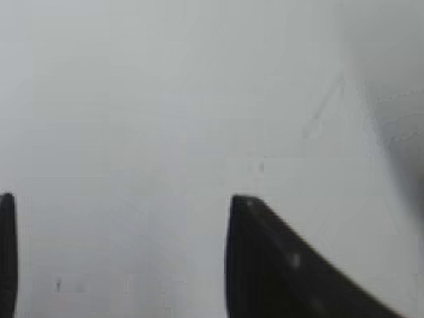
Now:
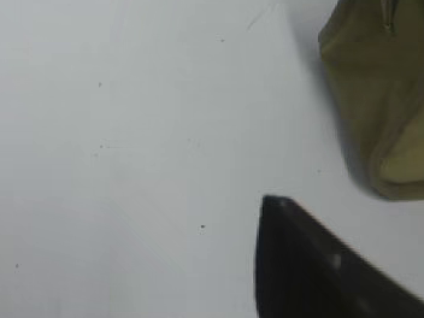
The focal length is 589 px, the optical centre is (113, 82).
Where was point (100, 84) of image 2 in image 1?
out of view
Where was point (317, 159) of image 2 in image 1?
out of view
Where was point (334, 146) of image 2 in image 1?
hidden
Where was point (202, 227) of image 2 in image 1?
out of view
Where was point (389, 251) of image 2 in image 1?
out of view
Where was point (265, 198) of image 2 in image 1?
on the gripper
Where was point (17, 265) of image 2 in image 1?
out of view
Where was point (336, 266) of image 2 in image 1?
on the gripper
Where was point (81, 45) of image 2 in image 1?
out of view
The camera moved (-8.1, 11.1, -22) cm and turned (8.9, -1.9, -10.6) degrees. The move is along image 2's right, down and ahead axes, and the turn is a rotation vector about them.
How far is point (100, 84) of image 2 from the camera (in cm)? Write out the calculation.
Match in image 1: out of view, so can't triangulate
Depth ≈ 49.9 cm
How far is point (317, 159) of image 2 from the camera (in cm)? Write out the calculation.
Match in image 1: out of view, so can't triangulate
Depth ≈ 45.5 cm
